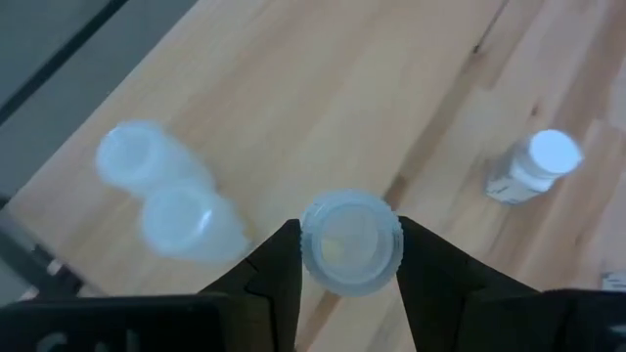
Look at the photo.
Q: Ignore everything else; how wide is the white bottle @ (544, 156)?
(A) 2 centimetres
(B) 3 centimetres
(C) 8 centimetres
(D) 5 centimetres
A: D
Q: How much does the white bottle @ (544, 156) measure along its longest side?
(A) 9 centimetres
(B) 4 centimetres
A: A
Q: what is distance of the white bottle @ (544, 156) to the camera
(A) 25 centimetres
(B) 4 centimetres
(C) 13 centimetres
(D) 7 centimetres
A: A
